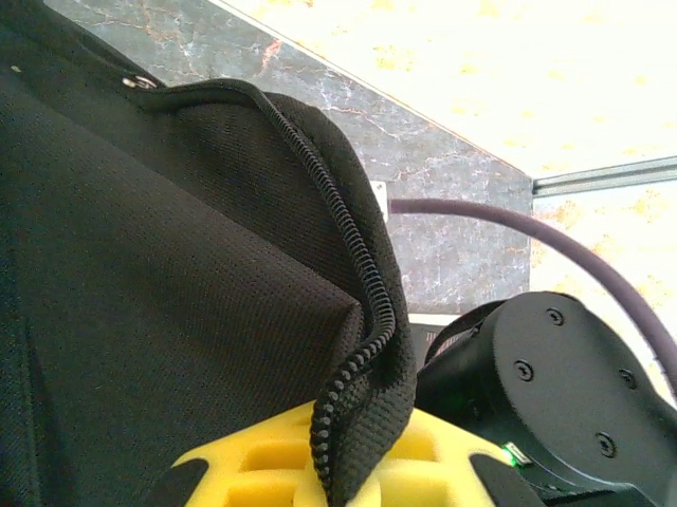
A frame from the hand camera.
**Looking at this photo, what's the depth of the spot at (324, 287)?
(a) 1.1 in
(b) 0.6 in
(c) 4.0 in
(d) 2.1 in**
c

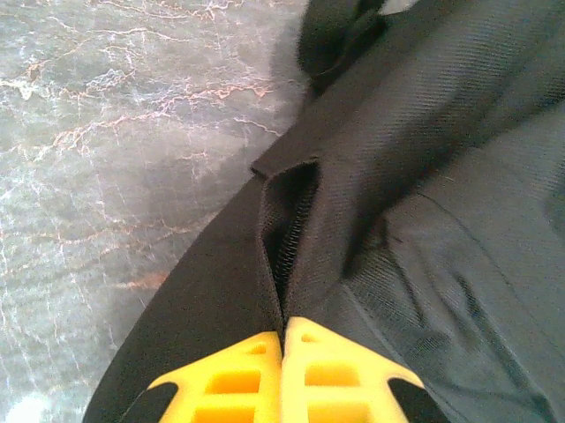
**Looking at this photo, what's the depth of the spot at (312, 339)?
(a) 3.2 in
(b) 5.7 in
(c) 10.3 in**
a

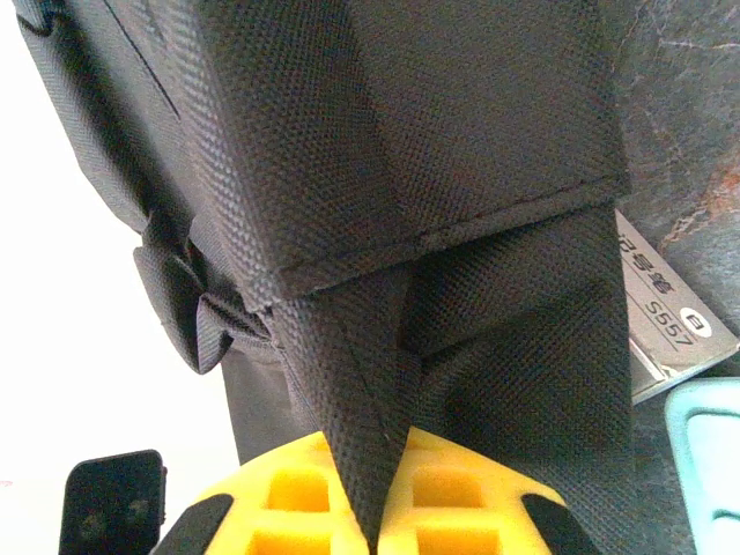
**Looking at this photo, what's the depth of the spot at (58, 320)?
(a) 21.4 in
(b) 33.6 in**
a

